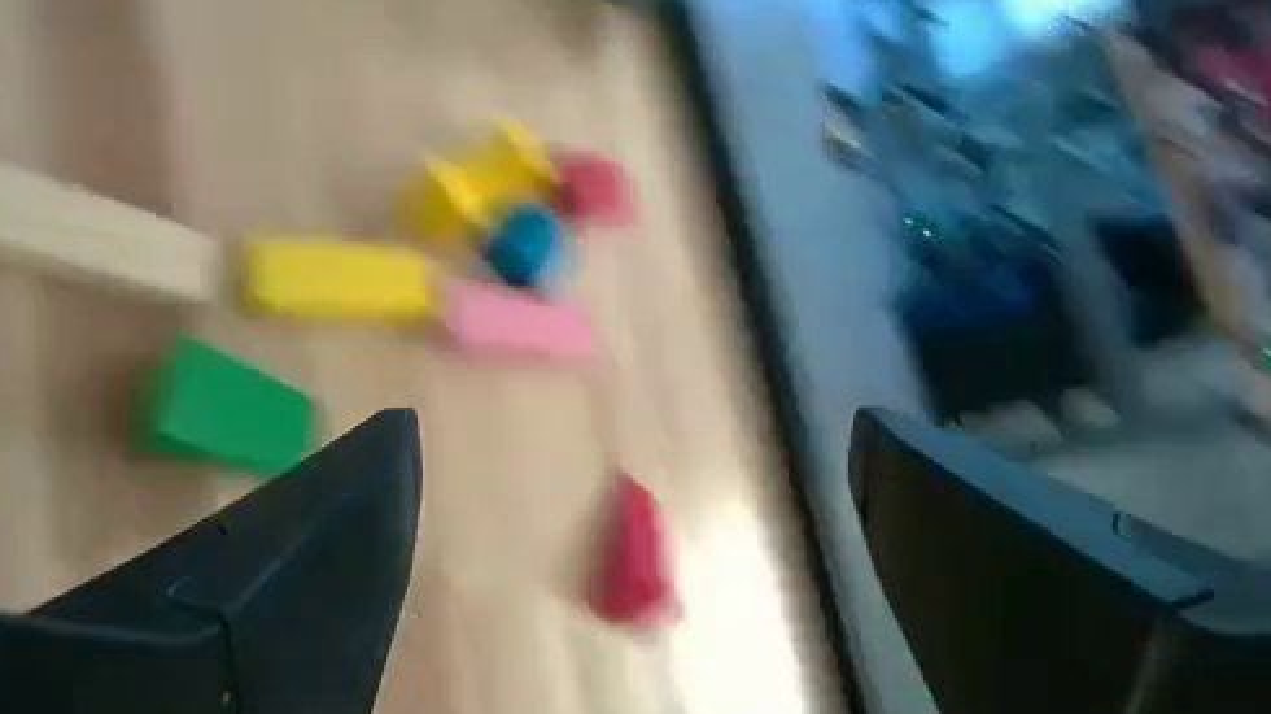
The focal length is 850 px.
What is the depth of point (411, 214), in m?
0.34
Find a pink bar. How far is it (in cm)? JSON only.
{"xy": [501, 323], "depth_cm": 34.5}
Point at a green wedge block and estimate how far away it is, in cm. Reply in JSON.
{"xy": [229, 416], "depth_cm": 25.0}
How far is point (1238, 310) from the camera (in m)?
2.50
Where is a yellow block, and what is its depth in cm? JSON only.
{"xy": [309, 279], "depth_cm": 28.8}
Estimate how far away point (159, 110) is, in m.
0.28
